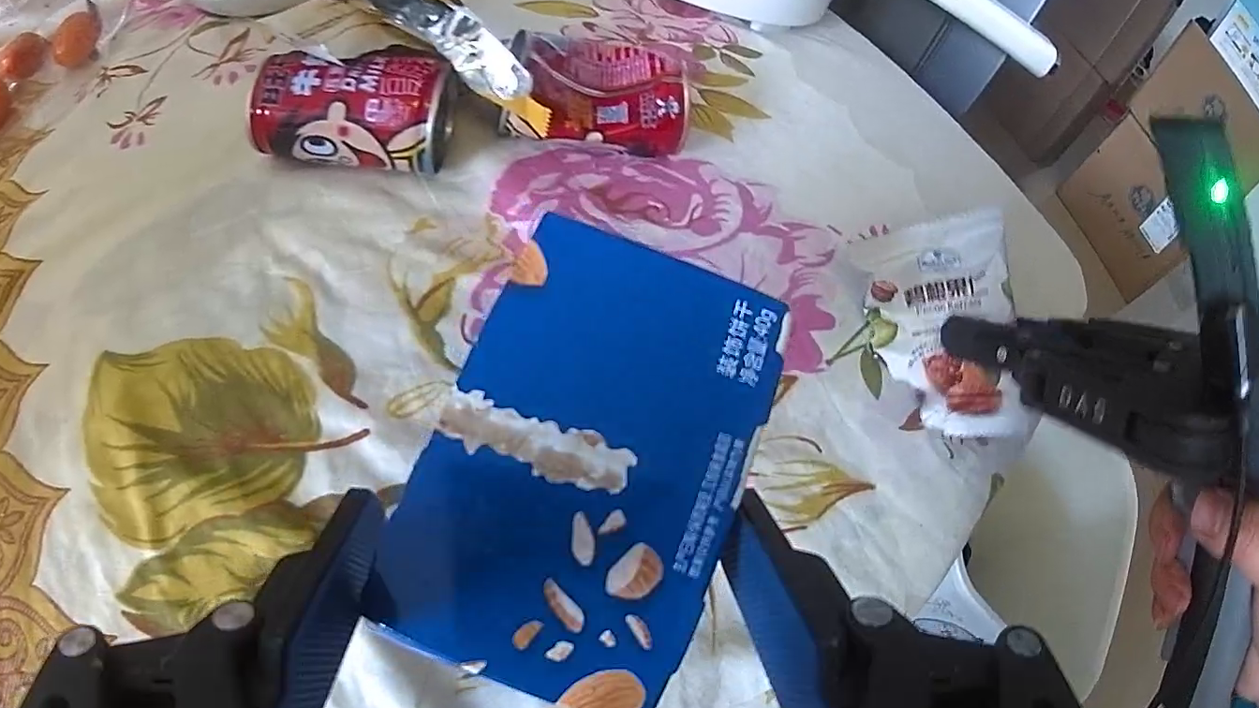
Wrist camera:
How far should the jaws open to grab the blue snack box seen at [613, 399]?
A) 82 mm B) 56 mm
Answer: B
